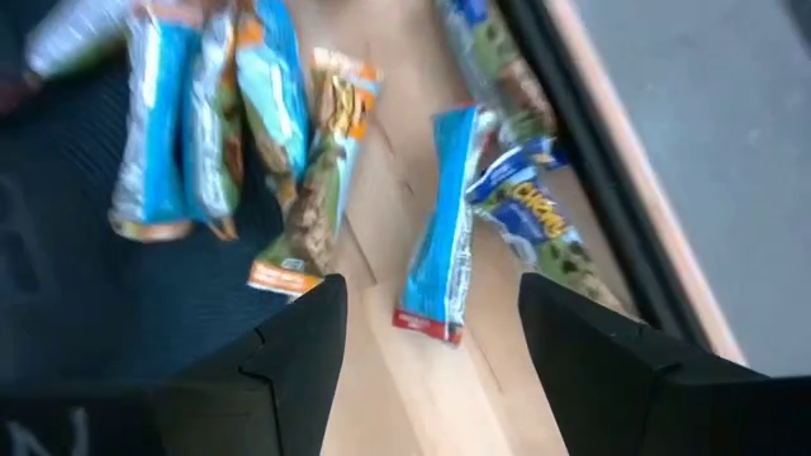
What's the distance from my viewpoint to the orange-ended bar at x=311, y=190?
Answer: about 8.2 inches
Does the light blue foil-wrapped bar at x=436, y=222 lie closer than 3 inches to the tips of the claw? (yes/no)
Answer: no
Which way to the orange-ended bar at x=311, y=190 from the tool tip, left or right?
Answer: left
